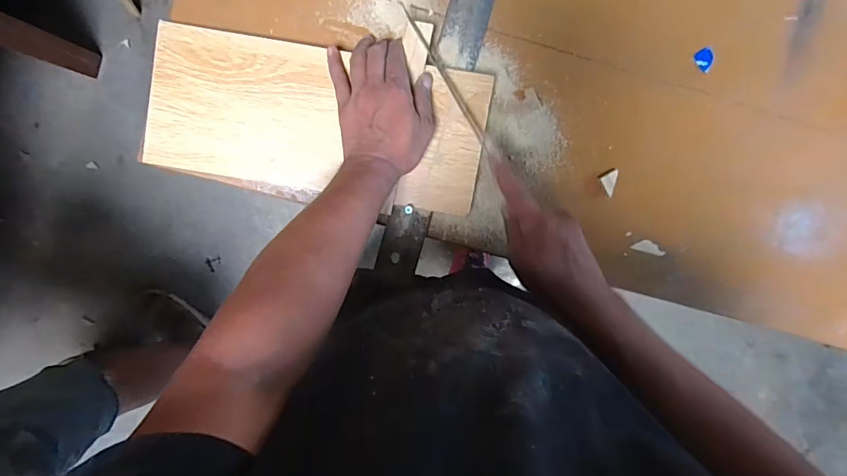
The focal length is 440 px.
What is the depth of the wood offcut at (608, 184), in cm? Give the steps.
Edge pixels: (610, 169), (610, 197)
Actual span ≈ 3.4 cm
Apparent span = 197 − 169 = 28 px
Depth = focal length × actual span / apparent span = 440 × 3.4 / 28 = 53.4 cm
